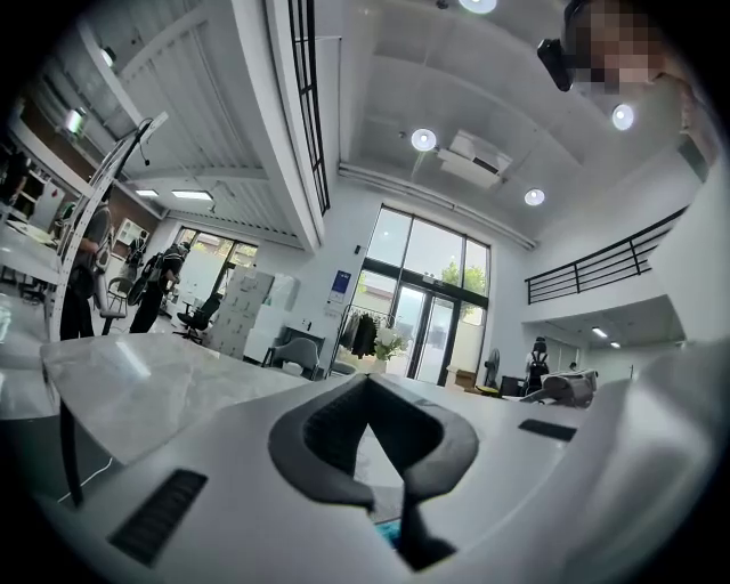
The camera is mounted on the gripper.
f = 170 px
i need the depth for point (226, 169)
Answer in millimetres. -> Looking through the camera, point (226, 169) is about 1791 millimetres away.
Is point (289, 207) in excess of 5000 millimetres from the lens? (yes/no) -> No
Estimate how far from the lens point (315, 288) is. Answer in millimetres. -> Point (315, 288) has a depth from the camera of 3522 millimetres.
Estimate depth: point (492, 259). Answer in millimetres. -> The distance from the camera to point (492, 259) is 4344 millimetres.
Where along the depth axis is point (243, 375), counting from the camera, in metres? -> The z-distance from the camera to point (243, 375) is 0.555 metres.
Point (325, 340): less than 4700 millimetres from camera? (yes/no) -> Yes
